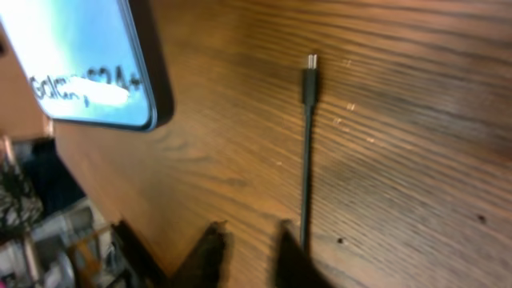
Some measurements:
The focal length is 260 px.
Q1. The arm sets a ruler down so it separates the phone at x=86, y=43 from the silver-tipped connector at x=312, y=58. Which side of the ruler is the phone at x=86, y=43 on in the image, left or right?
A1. left

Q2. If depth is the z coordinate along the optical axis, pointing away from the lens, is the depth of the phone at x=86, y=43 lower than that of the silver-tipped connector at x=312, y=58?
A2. yes

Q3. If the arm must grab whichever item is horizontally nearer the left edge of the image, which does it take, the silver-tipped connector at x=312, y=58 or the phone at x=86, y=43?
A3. the phone

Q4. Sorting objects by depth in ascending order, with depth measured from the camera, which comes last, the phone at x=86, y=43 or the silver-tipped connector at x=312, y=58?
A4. the silver-tipped connector

